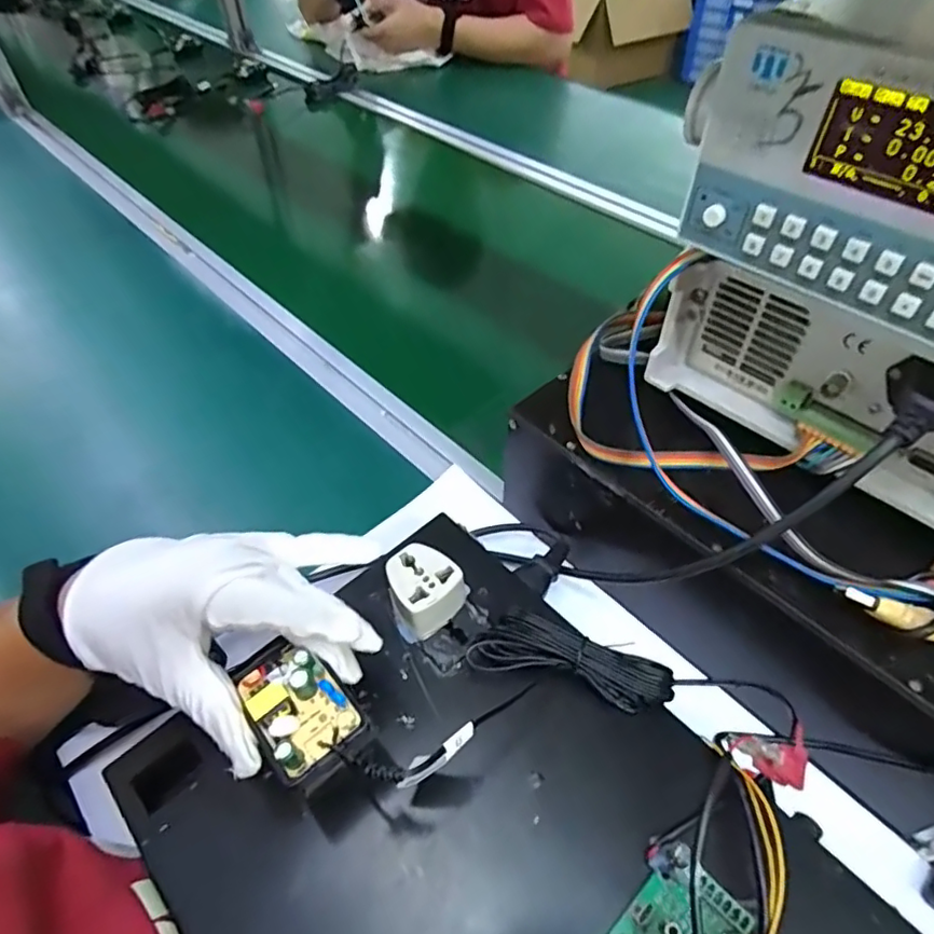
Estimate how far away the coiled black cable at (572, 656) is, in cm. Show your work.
Edge pixels: (473, 638), (673, 698)
Real span: about 11.0 cm
Apparent span = sqrt((673 - 473)^2 + (698 - 638)^2) = 209 px
Focal length: about 610 px
Depth = focal length * real span / apparent span = 610 * 11.0 / 209 = 32.1 cm
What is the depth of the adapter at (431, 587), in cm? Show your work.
Edge pixels: (395, 554), (448, 623)
Real span: about 5.0 cm
Apparent span = sqrt((448 - 395)^2 + (623 - 554)^2) = 87 px
Depth = focal length * real span / apparent span = 610 * 5.0 / 87 = 35.1 cm
